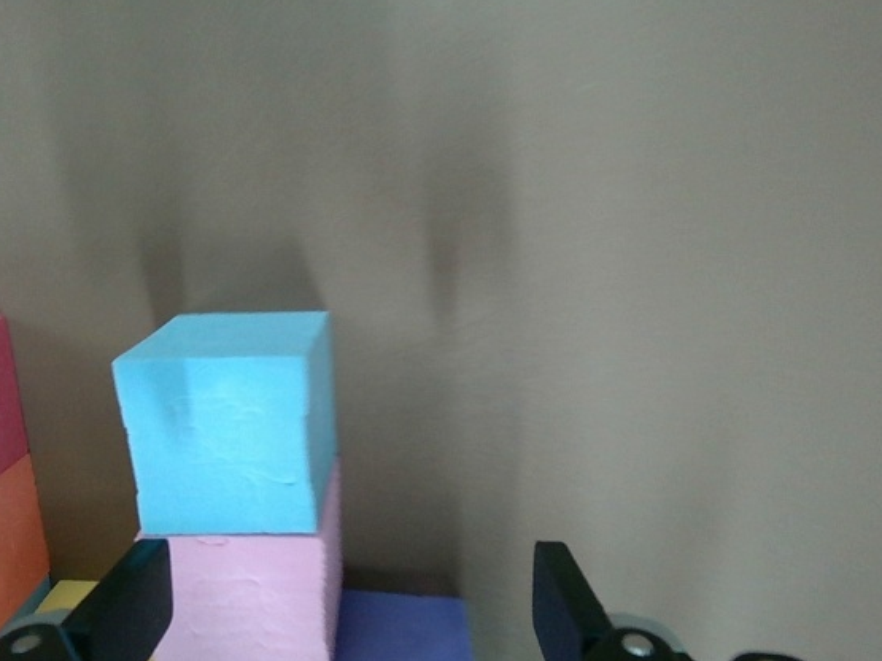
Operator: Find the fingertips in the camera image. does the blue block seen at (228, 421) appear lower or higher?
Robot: higher
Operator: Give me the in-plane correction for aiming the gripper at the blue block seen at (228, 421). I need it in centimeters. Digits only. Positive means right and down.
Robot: [-4, -4]
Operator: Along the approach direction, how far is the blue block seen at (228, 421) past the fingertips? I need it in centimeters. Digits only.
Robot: 3
